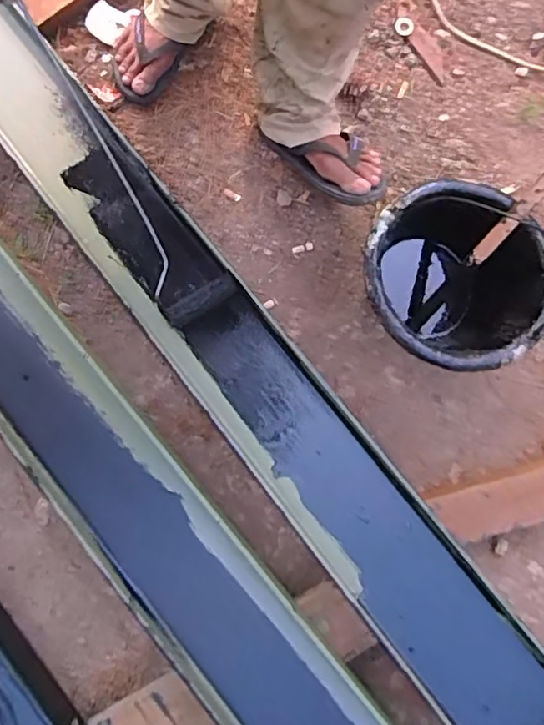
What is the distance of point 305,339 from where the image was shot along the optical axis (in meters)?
0.891

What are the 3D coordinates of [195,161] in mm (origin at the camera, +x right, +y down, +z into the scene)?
(-129, -337, 862)

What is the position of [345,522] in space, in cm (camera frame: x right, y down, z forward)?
(8.3, 19.3, 81.8)

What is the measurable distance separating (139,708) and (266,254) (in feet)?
2.102

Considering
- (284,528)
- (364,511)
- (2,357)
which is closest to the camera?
(2,357)

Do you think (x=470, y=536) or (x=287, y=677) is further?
(x=470, y=536)

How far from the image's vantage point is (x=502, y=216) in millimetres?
805

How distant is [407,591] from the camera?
0.815 m

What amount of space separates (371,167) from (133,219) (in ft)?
1.174

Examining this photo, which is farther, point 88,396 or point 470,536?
point 470,536

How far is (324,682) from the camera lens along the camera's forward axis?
31.32 inches

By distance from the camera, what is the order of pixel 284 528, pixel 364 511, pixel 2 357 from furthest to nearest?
pixel 284 528
pixel 364 511
pixel 2 357

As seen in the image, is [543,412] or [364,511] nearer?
[364,511]

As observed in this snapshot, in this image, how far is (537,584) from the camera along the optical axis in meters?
0.963

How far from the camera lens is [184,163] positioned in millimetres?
858

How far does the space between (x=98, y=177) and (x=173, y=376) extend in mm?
325

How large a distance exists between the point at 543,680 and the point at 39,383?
74.1 centimetres

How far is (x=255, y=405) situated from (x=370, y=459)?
0.167 m

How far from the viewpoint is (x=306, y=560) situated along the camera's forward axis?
89.6cm

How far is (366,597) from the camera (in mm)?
809

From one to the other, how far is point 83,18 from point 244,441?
0.733m

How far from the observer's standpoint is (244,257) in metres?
0.884

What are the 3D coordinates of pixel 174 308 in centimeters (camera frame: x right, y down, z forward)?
(-14.0, -8.2, 75.7)
